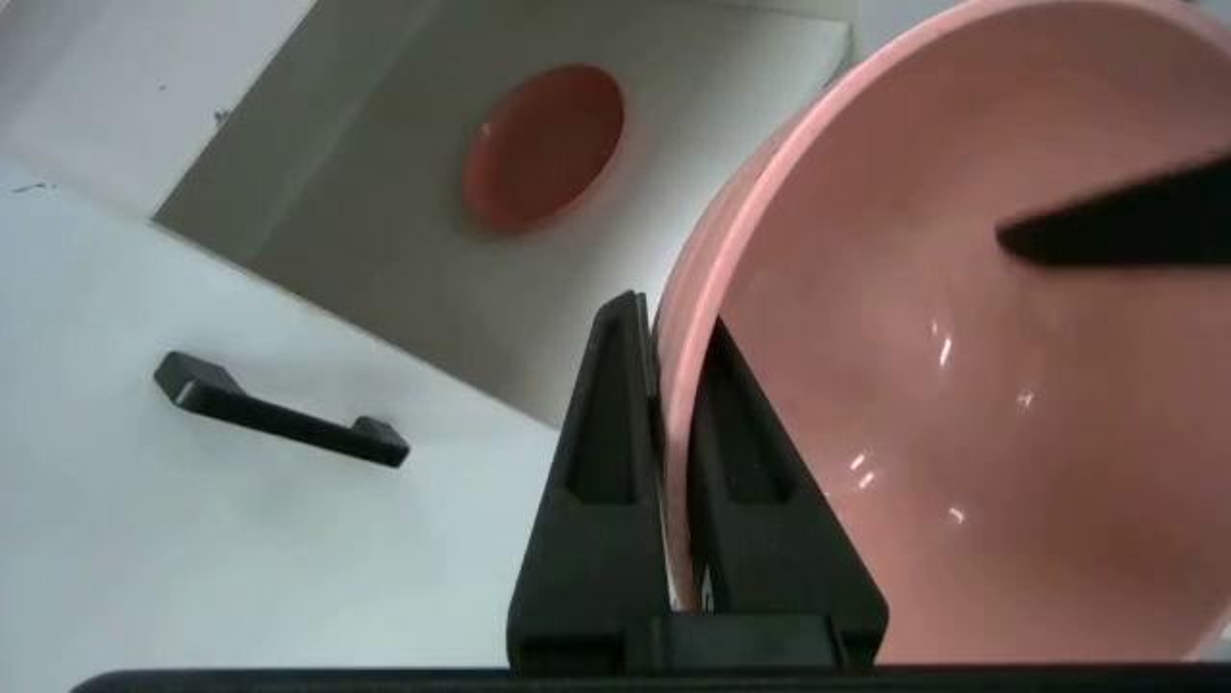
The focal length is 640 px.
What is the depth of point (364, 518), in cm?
31.8
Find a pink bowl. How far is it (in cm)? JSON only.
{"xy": [545, 143], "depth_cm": 57.8}
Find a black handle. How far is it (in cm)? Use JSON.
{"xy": [202, 391], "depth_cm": 21.4}
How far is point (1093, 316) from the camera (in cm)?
16.4
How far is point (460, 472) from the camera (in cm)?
35.5
